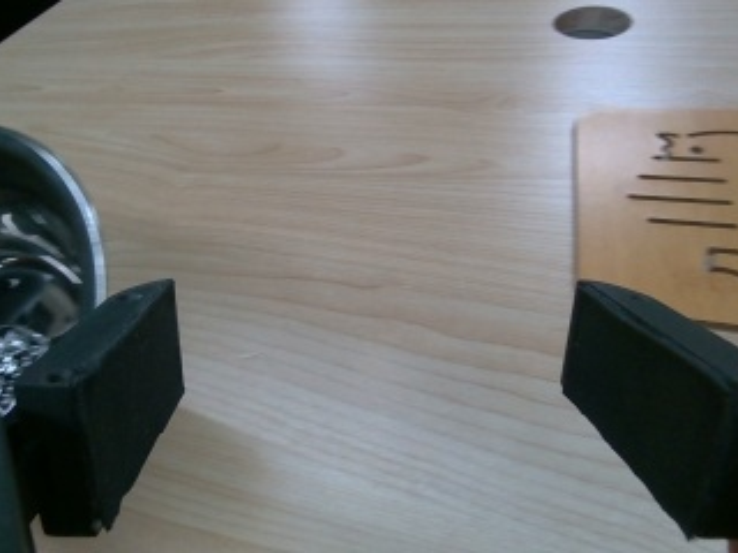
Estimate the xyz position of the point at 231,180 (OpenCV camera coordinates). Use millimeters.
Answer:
(-82, -57, 292)

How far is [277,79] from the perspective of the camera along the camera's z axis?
362mm

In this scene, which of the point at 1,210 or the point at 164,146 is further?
the point at 164,146

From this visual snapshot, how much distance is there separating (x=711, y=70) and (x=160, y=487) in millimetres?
362

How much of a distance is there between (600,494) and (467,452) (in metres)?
0.04

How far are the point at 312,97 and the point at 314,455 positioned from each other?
0.24 meters

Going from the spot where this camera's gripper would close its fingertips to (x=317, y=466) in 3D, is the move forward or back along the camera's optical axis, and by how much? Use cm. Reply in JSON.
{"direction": "forward", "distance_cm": 6.8}

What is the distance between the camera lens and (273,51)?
1.282ft

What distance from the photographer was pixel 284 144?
309 mm

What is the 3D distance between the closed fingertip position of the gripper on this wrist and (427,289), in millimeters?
116

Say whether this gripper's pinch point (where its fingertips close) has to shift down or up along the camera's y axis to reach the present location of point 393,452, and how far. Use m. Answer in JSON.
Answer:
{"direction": "down", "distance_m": 0.057}

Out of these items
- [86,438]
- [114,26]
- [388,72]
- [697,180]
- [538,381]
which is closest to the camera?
[86,438]

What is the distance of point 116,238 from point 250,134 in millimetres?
108

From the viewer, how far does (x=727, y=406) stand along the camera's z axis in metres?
0.07

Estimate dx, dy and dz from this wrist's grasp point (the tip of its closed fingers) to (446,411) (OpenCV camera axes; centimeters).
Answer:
(2.8, 4.4, 7.7)

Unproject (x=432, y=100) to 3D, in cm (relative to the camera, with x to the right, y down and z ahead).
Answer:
(3.9, -11.2, 32.0)

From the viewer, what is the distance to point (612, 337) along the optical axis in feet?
0.28

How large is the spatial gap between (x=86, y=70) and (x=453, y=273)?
38.1 cm

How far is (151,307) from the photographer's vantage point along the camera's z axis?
8.2 cm

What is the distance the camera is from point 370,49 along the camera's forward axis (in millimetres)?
372

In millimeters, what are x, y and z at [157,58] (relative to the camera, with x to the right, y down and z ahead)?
(-179, -185, 410)

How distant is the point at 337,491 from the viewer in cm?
17.5

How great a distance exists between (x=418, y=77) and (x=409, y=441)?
0.25 m

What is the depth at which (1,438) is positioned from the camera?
0.183 ft

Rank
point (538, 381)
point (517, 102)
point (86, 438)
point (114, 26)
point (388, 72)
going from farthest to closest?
1. point (114, 26)
2. point (388, 72)
3. point (517, 102)
4. point (538, 381)
5. point (86, 438)

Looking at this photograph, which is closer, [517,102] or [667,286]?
[667,286]

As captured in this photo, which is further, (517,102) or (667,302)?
(517,102)
